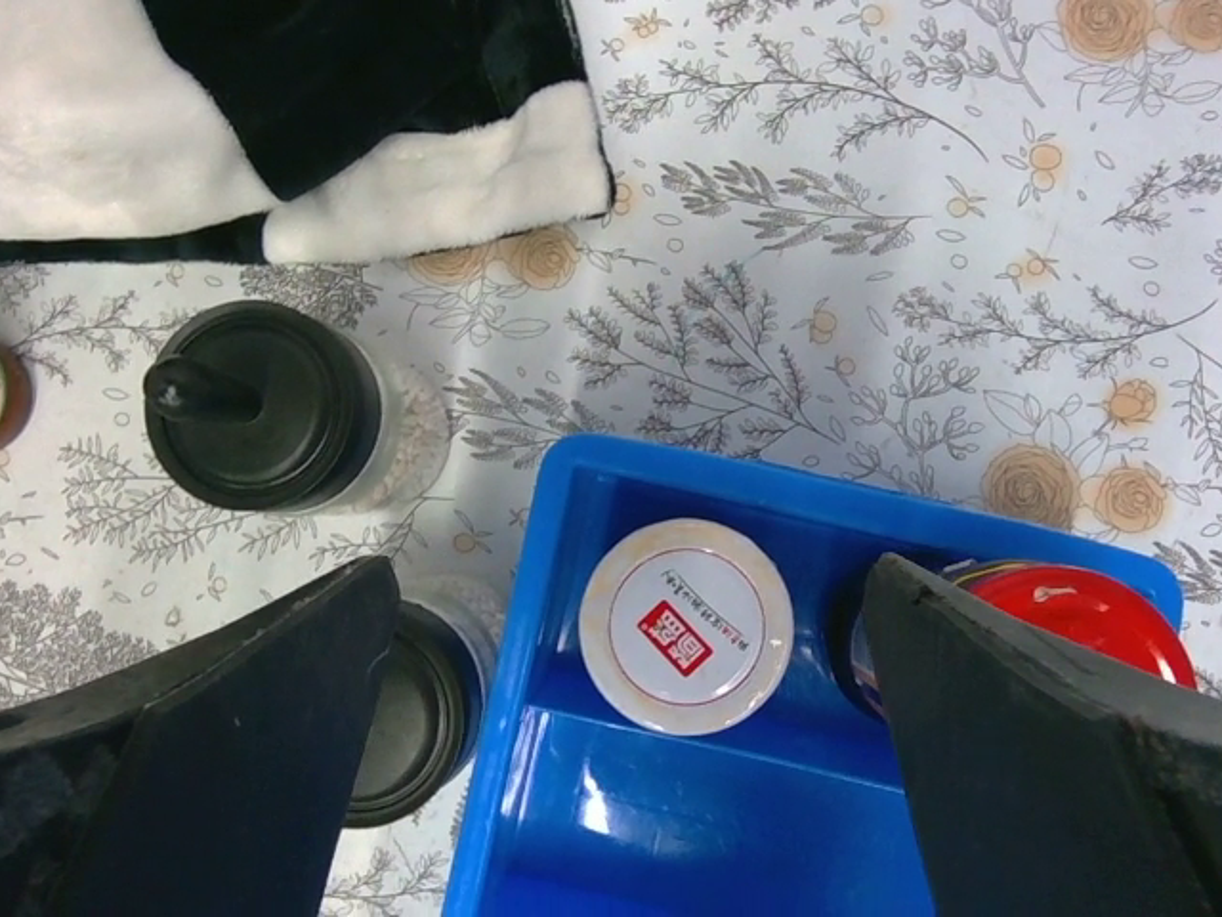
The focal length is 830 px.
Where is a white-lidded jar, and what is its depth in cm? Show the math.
Pixel: (686, 625)
Opposite edges: (686, 518), (686, 734)
Size in the image = 734 - 518 = 216 px
Real size ≈ 6.1 cm
Distance = focal length × real size / size in the image = 830 × 6.1 / 216 = 23.4 cm
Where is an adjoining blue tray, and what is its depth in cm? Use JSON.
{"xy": [743, 820], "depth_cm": 32.8}
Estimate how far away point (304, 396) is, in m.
0.232
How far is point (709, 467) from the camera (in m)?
0.253
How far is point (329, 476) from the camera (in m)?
0.235
